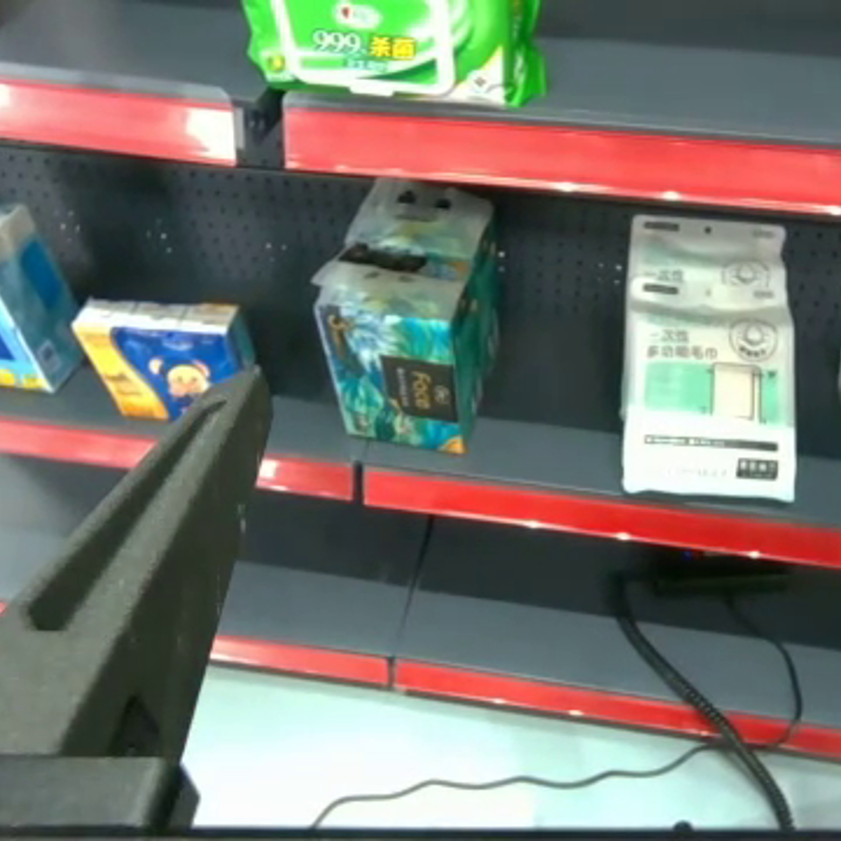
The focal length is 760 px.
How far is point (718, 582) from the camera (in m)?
1.127
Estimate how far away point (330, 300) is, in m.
0.688
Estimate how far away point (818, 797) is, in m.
1.056
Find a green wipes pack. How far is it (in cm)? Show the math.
Location: (381, 47)
Opposite edges: (251, 52), (536, 52)
Apparent span = 536 - 251 = 285 px
Physical span ≈ 19.0 cm
Depth = focal length * physical span / apparent span = 760 * 19.0 / 285 = 50.7 cm
